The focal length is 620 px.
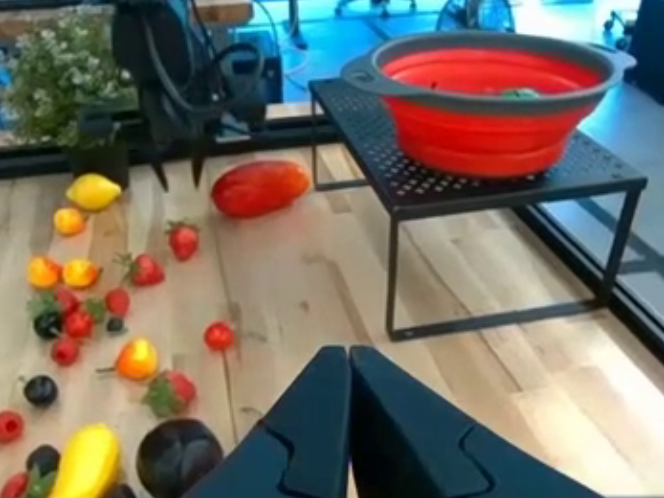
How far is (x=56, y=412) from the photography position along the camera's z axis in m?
0.47

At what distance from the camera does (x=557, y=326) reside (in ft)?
1.86

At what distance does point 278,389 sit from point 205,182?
1.306 feet

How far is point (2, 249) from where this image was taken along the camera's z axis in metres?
0.68

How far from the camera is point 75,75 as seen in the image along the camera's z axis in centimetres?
66.1

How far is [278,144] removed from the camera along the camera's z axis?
90.6 centimetres

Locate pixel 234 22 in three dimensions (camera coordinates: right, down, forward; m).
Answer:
(-0.272, -0.626, 1.734)

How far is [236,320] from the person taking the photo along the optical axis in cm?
57.3

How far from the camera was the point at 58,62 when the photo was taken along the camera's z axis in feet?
2.17

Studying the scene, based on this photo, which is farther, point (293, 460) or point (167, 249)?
point (167, 249)

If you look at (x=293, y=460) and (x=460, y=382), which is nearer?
(x=293, y=460)

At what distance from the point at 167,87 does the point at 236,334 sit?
0.721 feet

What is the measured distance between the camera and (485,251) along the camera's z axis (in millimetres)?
674

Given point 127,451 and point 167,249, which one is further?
point 167,249

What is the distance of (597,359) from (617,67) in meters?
0.23

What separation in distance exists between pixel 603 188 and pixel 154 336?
40.0 cm

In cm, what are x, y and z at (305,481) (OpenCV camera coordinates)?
(-0.3, 2.3, 6.0)

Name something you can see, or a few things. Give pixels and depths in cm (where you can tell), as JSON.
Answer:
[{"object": "red bowl", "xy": [494, 96]}, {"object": "black perforated metal stand", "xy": [553, 182], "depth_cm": 50.5}]
